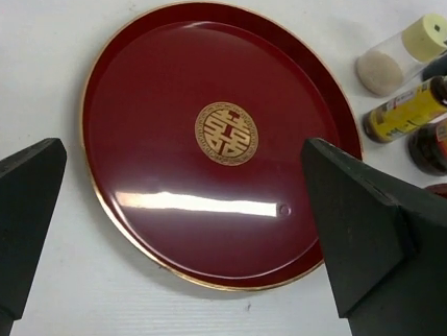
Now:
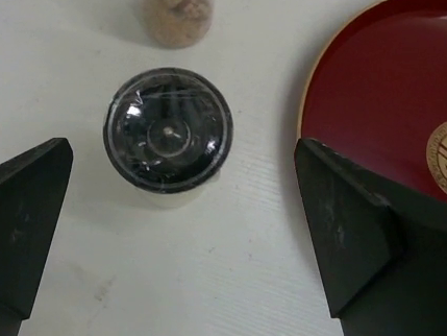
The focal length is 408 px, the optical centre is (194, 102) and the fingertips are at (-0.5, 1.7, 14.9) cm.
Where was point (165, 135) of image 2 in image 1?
out of view
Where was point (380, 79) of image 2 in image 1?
[149, 82]
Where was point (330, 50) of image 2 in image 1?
[100, 65]
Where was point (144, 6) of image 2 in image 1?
out of view
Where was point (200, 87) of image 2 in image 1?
out of view
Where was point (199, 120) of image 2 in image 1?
out of view
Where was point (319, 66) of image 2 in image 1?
[91, 80]
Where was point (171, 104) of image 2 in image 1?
out of view
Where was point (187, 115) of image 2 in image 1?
out of view
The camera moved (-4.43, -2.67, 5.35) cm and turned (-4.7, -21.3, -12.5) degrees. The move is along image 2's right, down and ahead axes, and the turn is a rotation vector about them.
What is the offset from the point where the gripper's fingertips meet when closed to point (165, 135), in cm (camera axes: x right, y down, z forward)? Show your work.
In image 1: out of view, so can't triangulate
Estimated depth ≈ 19.4 cm
Right of the camera = (x - centre x) · depth / focal length = (165 - 194) · 19.4 / 408 = -1.4 cm
Down from the camera = (y - centre y) · depth / focal length = (135 - 102) · 19.4 / 408 = 1.6 cm
From the fingertips = (right, down, depth) - fingertips = (-1.4, 1.6, 19.4) - (-0.5, 1.7, 14.9) = (-0.9, -0.1, 4.5) cm
Between the fingers? no
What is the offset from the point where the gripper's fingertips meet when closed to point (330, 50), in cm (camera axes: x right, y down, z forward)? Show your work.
In image 1: (100, 65)
Lens distortion: small
With the camera's turn undone = (100, 65) rotated by (4.7, 21.3, 12.5) degrees = (266, 29)
Parallax in x = 266 - 330 = -64 px
Pixels from centre = 266 - 194 = 72 px
Depth = (focal length · move right - pixels from centre · move ahead) / parallax = (408 · (-4.43) - 72 · 5.35) / (-64) = (-1807.44 - 385.2) / (-64) = -2192.64 / (-64) = 34.3 cm
Right of the camera = (x - centre x) · depth / focal length = (330 - 194) · 34.3 / 408 = 11.4 cm
Down from the camera = (y - centre y) · depth / focal length = (50 - 102) · 34.3 / 408 = -4.4 cm
From the fingertips = (right, down, depth) - fingertips = (11.4, -4.4, 34.3) - (-0.5, 1.7, 14.9) = (11.9, -6.1, 19.4) cm
Between the fingers? no
